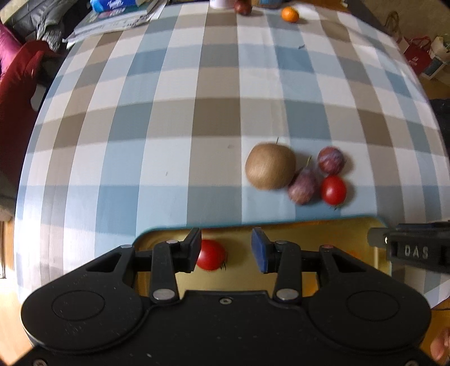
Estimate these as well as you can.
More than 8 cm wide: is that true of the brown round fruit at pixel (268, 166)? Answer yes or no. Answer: no
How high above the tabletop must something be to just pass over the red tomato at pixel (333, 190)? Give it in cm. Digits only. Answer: 3.0
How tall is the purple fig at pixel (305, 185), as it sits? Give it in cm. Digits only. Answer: 3.1
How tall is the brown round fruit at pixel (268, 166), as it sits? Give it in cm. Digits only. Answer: 4.7
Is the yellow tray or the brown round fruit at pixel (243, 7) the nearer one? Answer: yellow tray
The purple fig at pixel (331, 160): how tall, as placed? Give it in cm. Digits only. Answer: 3.3
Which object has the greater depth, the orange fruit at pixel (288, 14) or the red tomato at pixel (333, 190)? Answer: orange fruit
